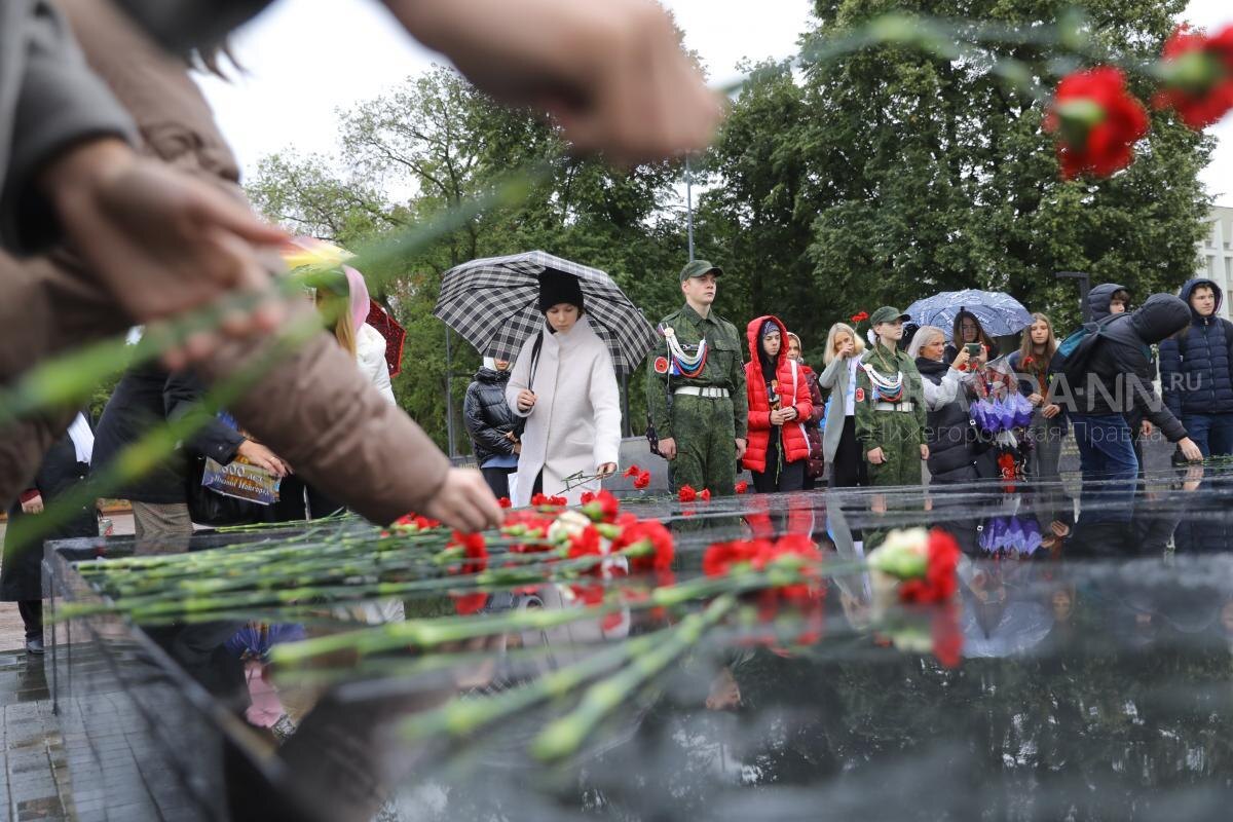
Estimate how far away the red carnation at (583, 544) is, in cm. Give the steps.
Edges: (567, 548), (604, 548)
True size ≈ 7.2 cm
Size in pixels = 604 - 567 = 37 px
Focal length ≈ 1230 px
Depth = focal length × true size / size in pixels = 1230 × 7.2 / 37 = 239.4 cm
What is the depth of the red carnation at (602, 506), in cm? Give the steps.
Edges: (581, 506), (619, 506)
True size ≈ 8.2 cm
Size in pixels = 619 - 581 = 38 px
Depth = focal length × true size / size in pixels = 1230 × 8.2 / 38 = 265.4 cm
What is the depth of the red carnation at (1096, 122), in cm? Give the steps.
Edges: (1096, 66), (1096, 177)
True size ≈ 11.1 cm
Size in pixels = 177 - 66 = 111 px
Depth = focal length × true size / size in pixels = 1230 × 11.1 / 111 = 123.0 cm
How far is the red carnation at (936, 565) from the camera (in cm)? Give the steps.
Edges: (946, 531), (911, 604)
True size ≈ 11.1 cm
Size in pixels = √((946 - 911)² + (604 - 531)²) = 81 px
Depth = focal length × true size / size in pixels = 1230 × 11.1 / 81 = 168.6 cm
